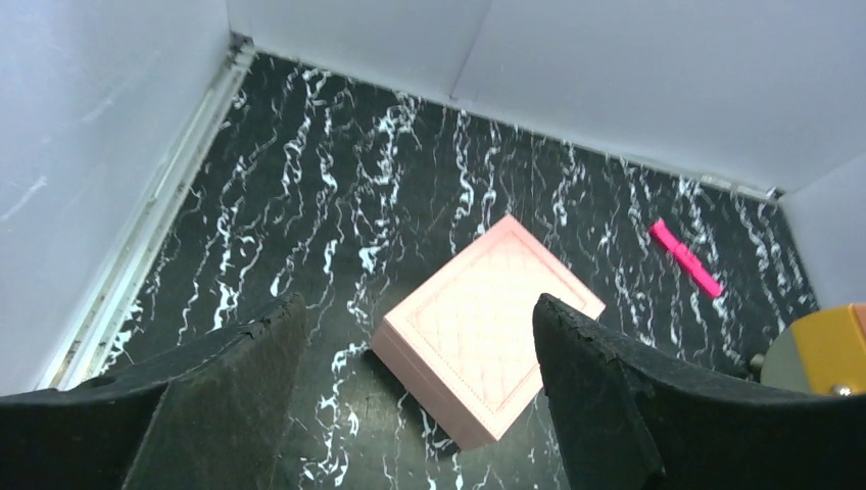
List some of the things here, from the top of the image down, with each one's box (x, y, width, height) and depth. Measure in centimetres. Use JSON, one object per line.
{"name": "pink box", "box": [371, 215, 234, 235], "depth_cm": 48.0}
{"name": "bright pink marker", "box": [650, 219, 73, 79], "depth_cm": 77.2}

